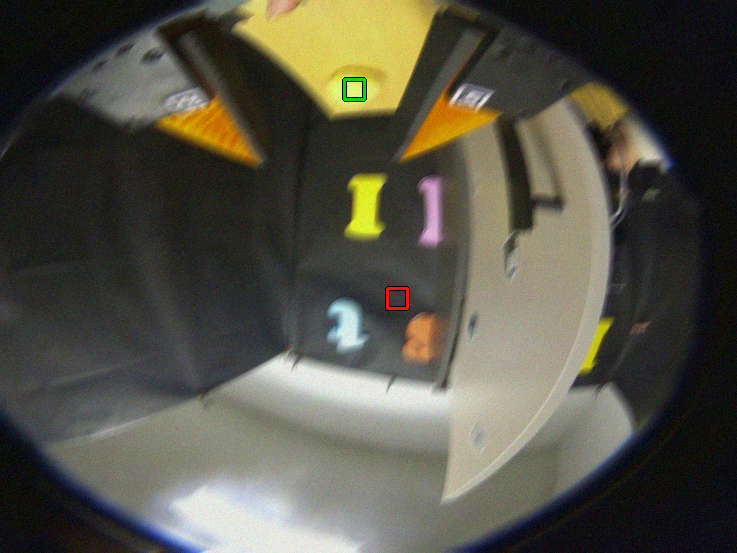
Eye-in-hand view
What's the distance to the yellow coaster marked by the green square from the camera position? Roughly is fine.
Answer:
5 inches, roughly.
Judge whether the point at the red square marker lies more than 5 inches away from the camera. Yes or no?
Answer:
yes
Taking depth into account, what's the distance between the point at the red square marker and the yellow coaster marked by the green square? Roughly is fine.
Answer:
About 10 inches, straight-line.
